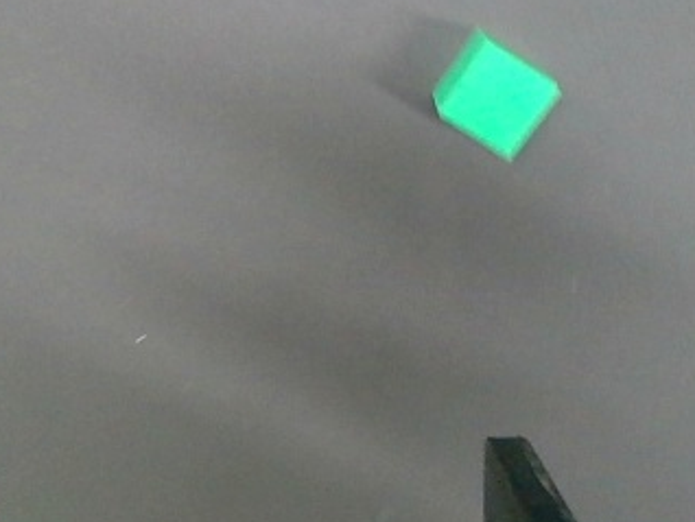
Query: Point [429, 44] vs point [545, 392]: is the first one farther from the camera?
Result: no
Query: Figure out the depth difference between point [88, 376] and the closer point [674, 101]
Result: About 57 mm further away.
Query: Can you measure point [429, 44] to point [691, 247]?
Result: I get 152 mm.
